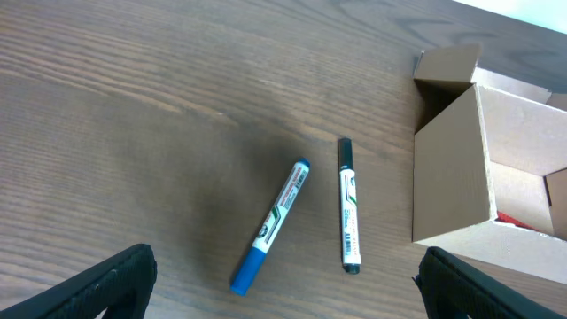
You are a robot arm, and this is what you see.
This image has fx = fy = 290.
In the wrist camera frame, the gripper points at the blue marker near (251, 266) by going down.
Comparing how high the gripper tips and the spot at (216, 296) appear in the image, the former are higher.
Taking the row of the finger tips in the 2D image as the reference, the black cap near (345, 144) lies above it.
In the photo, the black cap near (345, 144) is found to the right of the gripper.
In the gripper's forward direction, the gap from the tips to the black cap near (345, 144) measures 222 millimeters.
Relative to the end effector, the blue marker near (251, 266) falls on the left.
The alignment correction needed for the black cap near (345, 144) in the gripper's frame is 67 millimeters right and 53 millimeters down.
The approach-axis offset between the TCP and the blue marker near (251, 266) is 109 millimeters.
